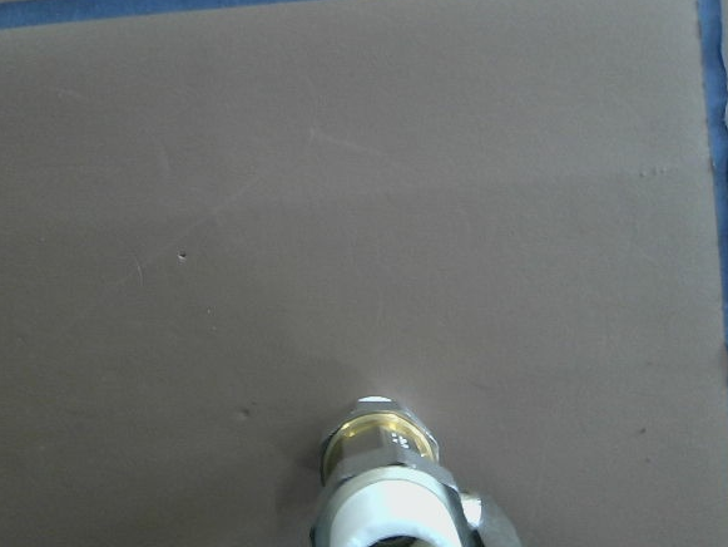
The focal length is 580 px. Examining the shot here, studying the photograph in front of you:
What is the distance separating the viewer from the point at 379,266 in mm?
226

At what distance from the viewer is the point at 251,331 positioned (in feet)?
0.74

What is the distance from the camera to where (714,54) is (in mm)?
228

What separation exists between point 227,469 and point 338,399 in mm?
51

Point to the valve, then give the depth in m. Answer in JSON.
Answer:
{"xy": [381, 473], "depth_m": 0.148}

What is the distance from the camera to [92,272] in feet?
0.73

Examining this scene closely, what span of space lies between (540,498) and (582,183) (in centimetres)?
12.5

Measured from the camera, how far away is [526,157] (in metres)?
0.23

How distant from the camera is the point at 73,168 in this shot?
22.0cm

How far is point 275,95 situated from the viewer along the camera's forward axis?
222mm

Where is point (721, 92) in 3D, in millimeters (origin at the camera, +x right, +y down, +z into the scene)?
(140, -71, 229)

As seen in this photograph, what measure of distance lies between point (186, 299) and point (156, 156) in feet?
0.18

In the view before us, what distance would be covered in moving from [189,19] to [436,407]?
0.18 m

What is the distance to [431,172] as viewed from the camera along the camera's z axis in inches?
8.86

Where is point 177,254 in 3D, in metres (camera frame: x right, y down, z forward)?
(-0.071, -0.007, 0.222)
